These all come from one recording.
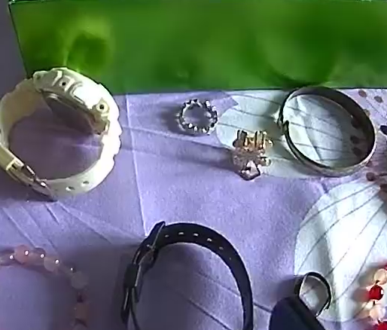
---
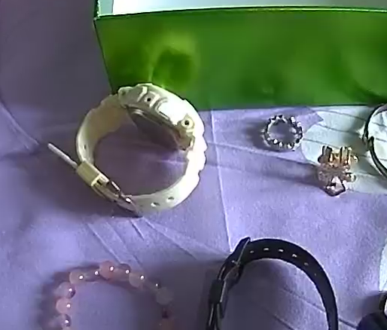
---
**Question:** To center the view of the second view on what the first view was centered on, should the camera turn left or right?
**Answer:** right

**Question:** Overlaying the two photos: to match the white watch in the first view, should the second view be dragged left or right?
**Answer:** left

